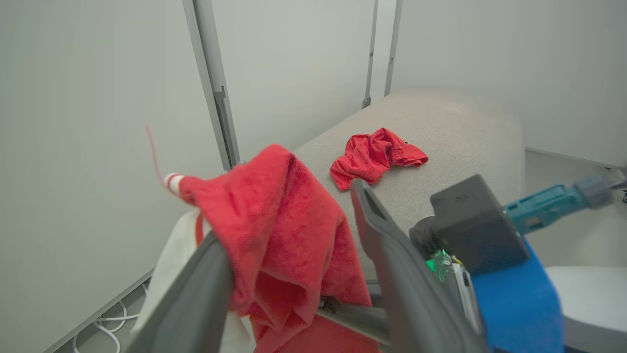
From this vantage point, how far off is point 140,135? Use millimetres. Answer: 551 mm.
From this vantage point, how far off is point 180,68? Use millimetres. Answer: 585 mm.
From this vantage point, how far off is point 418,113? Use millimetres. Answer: 803 mm.
